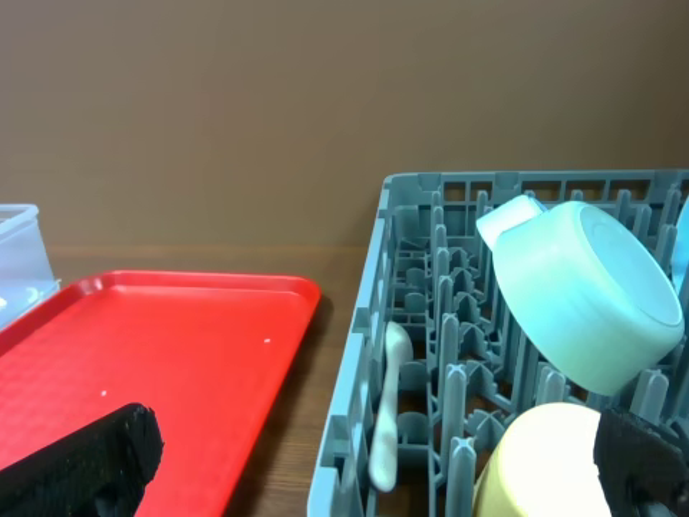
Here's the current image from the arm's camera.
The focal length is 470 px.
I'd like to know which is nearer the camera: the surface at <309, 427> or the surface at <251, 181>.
the surface at <309, 427>
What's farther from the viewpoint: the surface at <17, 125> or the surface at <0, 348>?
the surface at <17, 125>
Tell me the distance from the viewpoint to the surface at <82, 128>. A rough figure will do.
about 621 millimetres
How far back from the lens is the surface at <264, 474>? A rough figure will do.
about 308 millimetres
